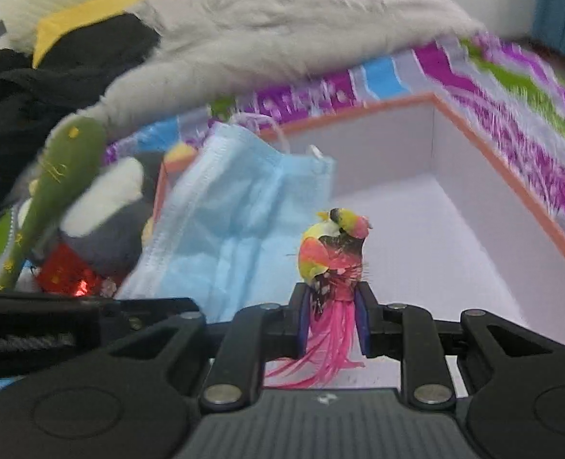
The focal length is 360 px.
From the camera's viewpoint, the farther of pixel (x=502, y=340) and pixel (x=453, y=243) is pixel (x=453, y=243).
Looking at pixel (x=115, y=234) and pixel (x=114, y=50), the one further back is pixel (x=114, y=50).
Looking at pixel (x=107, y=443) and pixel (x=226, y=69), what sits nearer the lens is pixel (x=107, y=443).
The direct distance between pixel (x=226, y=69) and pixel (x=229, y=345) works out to 56.3 centimetres.
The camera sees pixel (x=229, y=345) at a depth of 8.5 centimetres.
